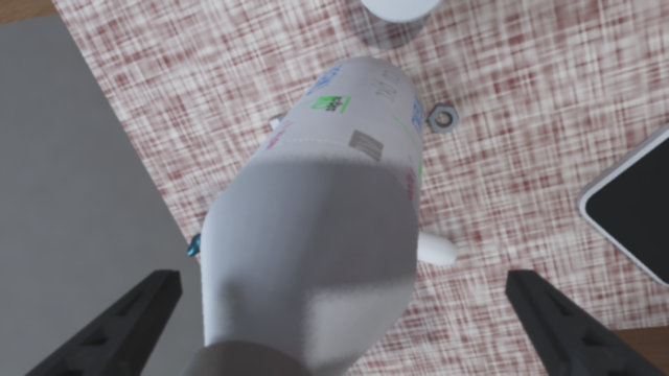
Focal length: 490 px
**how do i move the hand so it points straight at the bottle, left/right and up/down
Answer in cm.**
0.6 centimetres left and 0.6 centimetres up

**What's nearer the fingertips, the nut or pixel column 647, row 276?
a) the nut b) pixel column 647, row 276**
a

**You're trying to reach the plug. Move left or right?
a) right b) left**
a

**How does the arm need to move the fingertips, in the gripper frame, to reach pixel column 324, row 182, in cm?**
0.5 centimetres left, 1.4 centimetres up and 2.3 centimetres forward

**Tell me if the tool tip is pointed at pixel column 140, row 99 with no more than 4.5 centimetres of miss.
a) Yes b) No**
b

